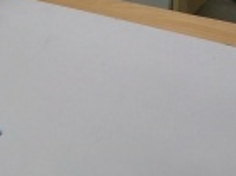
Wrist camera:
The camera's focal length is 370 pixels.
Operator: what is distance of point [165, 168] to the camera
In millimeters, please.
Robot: roughly 303 mm
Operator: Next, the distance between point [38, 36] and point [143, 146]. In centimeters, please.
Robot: roughly 24.1 cm
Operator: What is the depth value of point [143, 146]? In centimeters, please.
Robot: roughly 32.2 cm
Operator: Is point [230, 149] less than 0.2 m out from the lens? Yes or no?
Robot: no
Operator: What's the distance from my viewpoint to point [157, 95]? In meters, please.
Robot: roughly 0.378 m
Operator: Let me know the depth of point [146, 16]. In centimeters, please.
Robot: roughly 55.2 cm
